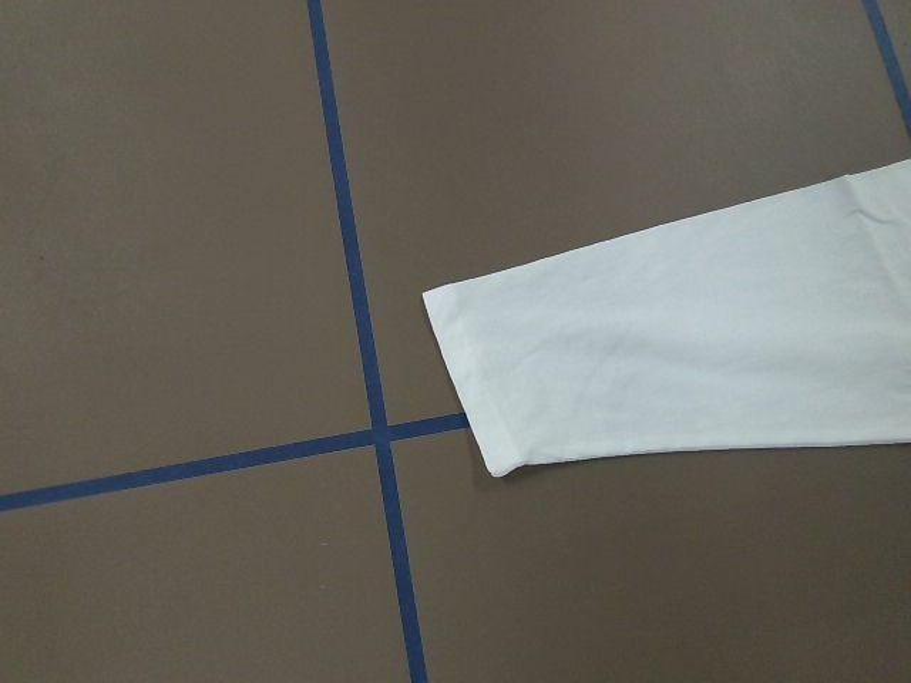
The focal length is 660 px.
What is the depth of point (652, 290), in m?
0.44
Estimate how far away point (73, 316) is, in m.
0.44
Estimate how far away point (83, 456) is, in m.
0.42
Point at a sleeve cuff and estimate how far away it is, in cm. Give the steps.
Location: (471, 369)
Opposite edges: (435, 290), (508, 472)
Size in the image = sqrt((508 - 435)**2 + (472 - 290)**2) = 196 px
Physical size ~ 12.8 cm
Depth = focal length * physical size / size in the image = 660 * 12.8 / 196 = 43.1 cm
